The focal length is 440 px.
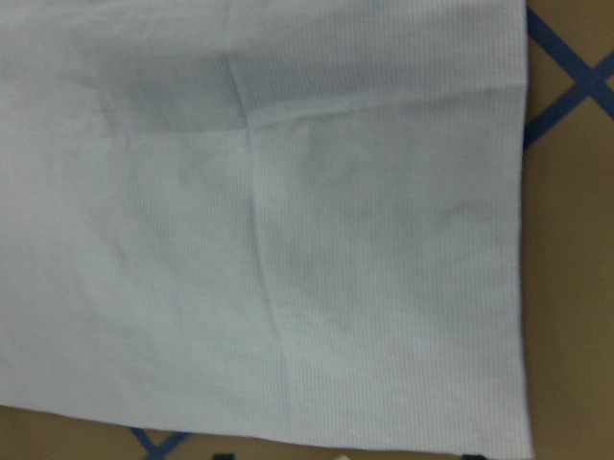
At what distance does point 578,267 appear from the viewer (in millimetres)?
244

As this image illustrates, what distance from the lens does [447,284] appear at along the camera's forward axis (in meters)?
0.258

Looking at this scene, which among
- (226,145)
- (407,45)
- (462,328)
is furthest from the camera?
(226,145)

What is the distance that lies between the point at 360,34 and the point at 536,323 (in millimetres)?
189

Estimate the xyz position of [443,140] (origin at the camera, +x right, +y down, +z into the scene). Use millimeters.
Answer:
(76, -49, 248)

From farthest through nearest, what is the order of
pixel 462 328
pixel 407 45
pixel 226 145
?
pixel 226 145 > pixel 462 328 > pixel 407 45

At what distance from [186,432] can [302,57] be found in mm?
271

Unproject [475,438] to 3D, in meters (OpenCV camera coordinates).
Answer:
(0.098, 0.124, 0.261)

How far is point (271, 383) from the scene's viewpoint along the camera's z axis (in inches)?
11.64

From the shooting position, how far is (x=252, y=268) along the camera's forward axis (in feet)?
0.933

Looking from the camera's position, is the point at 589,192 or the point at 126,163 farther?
the point at 126,163

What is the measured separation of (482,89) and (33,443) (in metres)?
0.436

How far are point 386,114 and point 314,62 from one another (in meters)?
0.050

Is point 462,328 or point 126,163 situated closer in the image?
point 462,328

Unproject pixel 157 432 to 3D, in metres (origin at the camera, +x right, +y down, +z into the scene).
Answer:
(-0.113, 0.153, 0.332)

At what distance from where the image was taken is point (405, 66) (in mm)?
238

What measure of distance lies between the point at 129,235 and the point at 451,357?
22.6 centimetres

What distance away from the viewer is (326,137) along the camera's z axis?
26.6 centimetres

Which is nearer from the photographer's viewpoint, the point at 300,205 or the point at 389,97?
the point at 389,97

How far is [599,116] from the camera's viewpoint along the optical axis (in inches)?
9.27

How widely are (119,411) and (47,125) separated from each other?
219 millimetres

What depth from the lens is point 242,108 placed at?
27.4cm

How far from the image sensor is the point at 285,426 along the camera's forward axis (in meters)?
0.295
